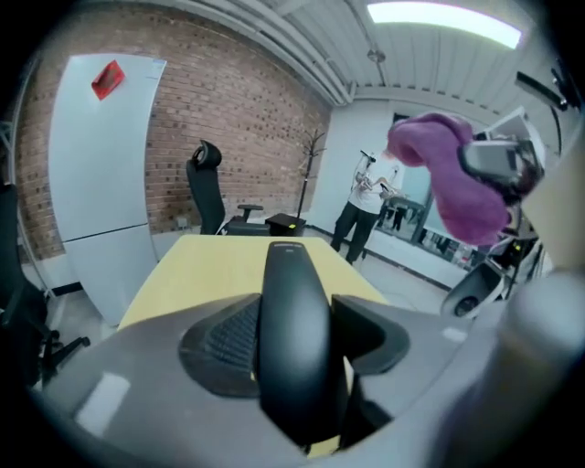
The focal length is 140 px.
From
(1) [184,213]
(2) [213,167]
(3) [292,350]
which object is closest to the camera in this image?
(3) [292,350]

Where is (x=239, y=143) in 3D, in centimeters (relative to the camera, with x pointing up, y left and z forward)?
(87.5, 56.1, 124.3)

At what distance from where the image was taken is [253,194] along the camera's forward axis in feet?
5.395

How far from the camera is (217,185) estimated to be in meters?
0.982

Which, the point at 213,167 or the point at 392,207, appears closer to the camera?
the point at 213,167

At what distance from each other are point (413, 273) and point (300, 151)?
2760mm

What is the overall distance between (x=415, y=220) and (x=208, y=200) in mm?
2773

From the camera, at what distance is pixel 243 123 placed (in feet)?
3.831

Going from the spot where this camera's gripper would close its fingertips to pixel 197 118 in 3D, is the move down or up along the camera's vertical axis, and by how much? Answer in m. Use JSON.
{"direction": "up", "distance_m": 0.995}

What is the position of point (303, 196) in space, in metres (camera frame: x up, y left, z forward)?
(0.513, -0.142, 2.148)

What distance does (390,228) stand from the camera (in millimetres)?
2104

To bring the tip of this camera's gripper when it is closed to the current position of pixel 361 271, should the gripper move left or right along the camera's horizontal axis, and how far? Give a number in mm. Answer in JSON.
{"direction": "right", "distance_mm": 942}

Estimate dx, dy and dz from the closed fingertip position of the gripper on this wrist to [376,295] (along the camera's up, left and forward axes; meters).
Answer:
(-0.132, -0.217, 0.213)

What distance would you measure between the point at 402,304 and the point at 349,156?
7.741 feet

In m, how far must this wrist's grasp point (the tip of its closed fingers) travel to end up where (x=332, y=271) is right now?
0.327

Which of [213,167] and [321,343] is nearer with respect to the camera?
[321,343]

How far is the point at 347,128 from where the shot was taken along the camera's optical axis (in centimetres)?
203.8

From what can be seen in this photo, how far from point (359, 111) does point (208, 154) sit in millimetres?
2570

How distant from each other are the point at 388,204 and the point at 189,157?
2.763m

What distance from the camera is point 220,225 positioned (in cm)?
102.6

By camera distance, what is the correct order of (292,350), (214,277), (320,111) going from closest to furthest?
(292,350) → (214,277) → (320,111)

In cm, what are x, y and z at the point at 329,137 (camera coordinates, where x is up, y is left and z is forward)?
(171.3, -66.7, 227.9)

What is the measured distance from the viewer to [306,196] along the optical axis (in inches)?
101.58

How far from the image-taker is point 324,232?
275.0 centimetres

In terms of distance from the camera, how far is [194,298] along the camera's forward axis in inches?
8.67

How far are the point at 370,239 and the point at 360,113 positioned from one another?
2223mm
